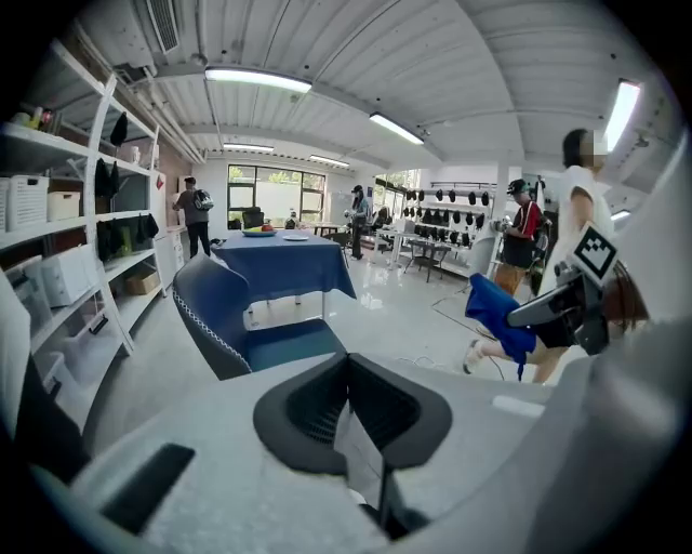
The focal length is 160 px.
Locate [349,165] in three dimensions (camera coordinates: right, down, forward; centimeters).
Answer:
(10.6, -377.7, 501.9)

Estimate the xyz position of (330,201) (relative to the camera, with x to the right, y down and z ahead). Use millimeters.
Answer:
(-586, -2586, 5520)

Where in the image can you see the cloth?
(498,317)

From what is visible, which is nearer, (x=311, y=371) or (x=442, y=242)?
(x=311, y=371)

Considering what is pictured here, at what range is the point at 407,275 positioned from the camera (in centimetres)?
302.2

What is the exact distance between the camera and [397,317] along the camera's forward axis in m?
1.66

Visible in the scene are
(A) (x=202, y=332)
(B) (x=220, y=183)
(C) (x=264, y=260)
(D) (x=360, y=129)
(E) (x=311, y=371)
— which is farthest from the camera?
(B) (x=220, y=183)

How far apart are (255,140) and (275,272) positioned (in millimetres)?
4474

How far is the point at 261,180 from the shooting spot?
15.518 feet

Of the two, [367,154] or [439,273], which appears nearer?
[439,273]

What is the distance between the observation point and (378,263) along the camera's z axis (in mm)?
3632

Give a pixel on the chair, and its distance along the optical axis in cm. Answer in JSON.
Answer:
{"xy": [231, 319], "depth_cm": 47.8}

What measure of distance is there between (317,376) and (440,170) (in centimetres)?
555.4

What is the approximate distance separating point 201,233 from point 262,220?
165.5 cm

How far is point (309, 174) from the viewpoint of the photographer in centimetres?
526.6

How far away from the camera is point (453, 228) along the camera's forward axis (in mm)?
3164

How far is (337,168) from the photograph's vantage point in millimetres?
5360

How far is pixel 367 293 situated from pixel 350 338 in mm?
906

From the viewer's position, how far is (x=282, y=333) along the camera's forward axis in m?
0.68
